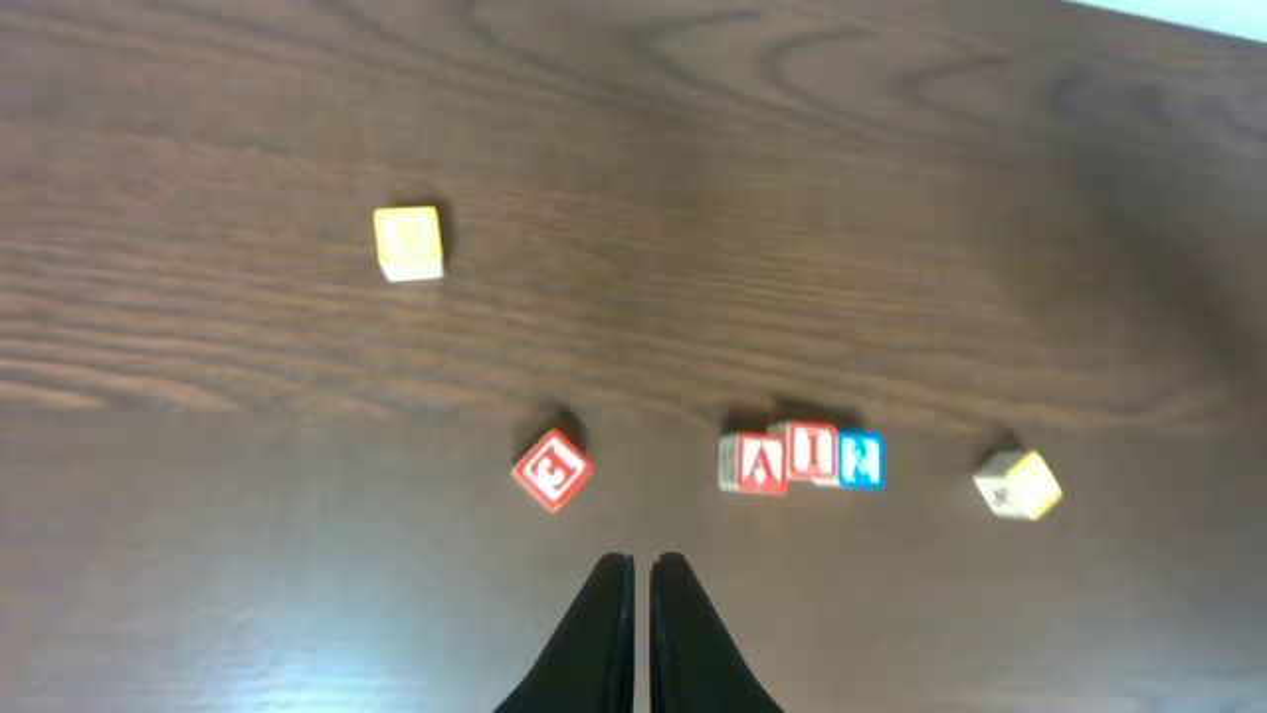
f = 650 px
**When the red-faced block @ (812, 444) is pulled away from the red-edged block @ (551, 472), which side of the red-faced block @ (812, 444) goes last, right or left?
a) right
b) left**
b

**If this image were projected onto a thin screen and watched from in front of the screen, would the red-edged block @ (551, 472) appear to the right or left of the red-faced block @ (812, 444)?
a) right
b) left**
b

